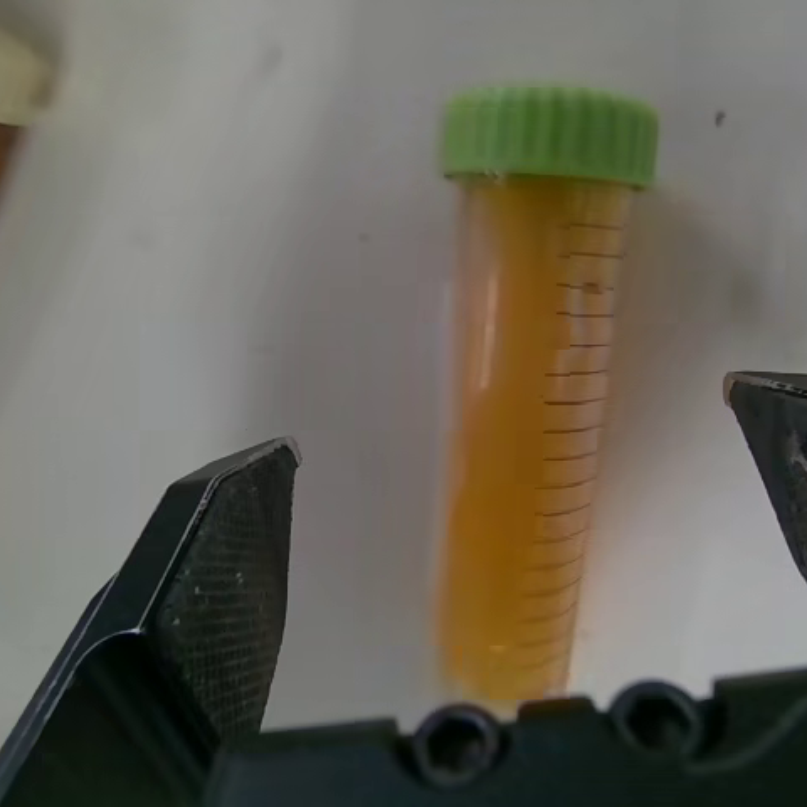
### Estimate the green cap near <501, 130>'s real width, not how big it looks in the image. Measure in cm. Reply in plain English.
To fit around the green cap near <501, 130>, the fingers should spread 1.2 centimeters.

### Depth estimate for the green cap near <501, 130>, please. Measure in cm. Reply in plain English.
The green cap near <501, 130> appears at a camera distance of 9.7 centimeters.

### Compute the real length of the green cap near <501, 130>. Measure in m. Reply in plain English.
Judging from the image, the green cap near <501, 130> is about 0.033 meters long.

